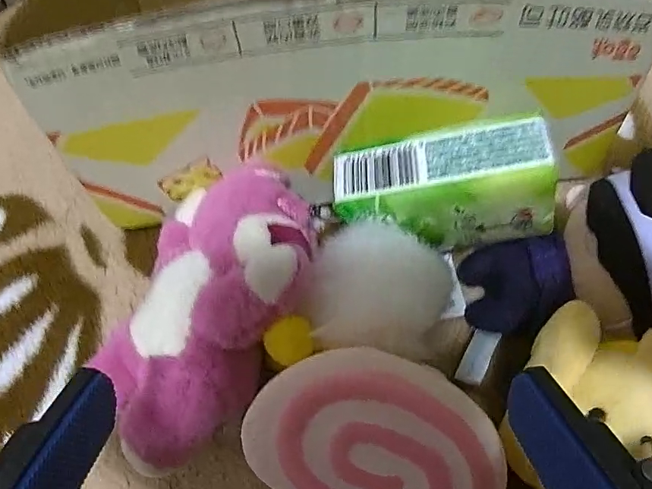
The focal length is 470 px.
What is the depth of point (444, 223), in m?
0.161
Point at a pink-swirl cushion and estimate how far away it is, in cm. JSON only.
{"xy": [380, 455], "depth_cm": 11.5}
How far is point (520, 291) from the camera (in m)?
0.164
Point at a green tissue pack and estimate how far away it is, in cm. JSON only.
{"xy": [452, 182], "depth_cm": 14.2}
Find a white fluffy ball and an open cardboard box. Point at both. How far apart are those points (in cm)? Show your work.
White fluffy ball: at (380, 285), depth ≈ 14.5 cm
Open cardboard box: at (319, 61), depth ≈ 13.8 cm
Gap in the image plane ≈ 7.2 cm
Depth gap = 14.5 - 13.8 = 0.7 cm
Distance = sqrt(gap in the image plane^2 + depth gap^2) = sqrt(7.2^2 + 0.7^2) = 7.2 cm
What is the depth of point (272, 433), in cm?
12.2
